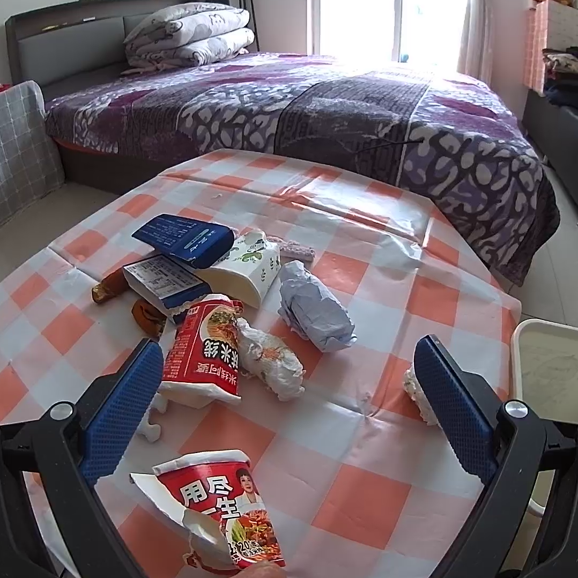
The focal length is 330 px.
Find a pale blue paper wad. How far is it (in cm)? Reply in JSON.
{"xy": [315, 313], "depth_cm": 27.3}
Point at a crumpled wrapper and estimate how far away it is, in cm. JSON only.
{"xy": [272, 364], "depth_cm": 24.7}
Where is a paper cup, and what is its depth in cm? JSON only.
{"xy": [247, 268], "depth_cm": 31.8}
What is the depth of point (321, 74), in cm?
101.7
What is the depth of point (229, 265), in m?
0.323
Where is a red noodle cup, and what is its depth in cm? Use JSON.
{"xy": [205, 354], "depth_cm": 23.7}
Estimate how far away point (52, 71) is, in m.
1.211
